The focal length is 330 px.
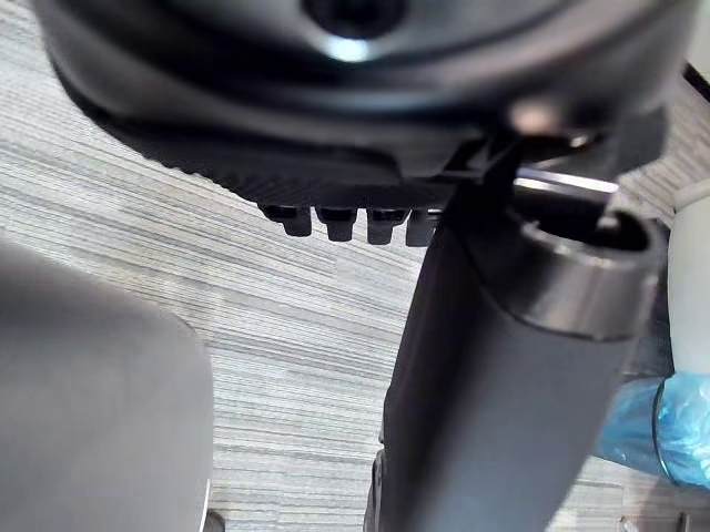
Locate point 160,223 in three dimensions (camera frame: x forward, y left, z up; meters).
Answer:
(0.490, 0.308, 0.088)

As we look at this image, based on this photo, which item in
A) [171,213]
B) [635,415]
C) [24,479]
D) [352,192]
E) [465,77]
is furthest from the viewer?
[635,415]

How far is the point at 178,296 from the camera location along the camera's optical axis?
489mm

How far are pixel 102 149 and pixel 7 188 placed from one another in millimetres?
124

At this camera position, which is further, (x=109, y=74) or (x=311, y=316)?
(x=311, y=316)

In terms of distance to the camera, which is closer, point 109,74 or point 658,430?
point 109,74

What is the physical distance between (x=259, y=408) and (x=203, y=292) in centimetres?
20.0

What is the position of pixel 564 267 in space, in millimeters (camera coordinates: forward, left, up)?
(37, -22, 2)

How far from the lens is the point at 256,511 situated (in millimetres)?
501

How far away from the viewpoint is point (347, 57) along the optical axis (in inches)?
1.52

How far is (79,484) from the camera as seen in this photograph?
0.506ft

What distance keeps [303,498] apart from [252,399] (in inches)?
7.13

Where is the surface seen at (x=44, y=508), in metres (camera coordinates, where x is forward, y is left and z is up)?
(0.135, 0.137, -0.095)

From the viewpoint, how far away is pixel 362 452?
0.58 meters

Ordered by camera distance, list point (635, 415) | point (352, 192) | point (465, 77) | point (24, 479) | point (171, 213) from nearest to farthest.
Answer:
point (465, 77), point (352, 192), point (24, 479), point (171, 213), point (635, 415)

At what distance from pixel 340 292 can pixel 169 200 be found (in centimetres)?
30.2

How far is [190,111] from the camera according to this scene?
4.7 cm

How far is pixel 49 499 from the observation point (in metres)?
0.14

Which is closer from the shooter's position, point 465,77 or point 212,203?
point 465,77

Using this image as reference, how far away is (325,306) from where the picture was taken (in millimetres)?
585

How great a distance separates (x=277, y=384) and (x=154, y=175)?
1.209 ft

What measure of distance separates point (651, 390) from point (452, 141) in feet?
2.65

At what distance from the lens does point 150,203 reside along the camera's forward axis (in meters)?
0.49
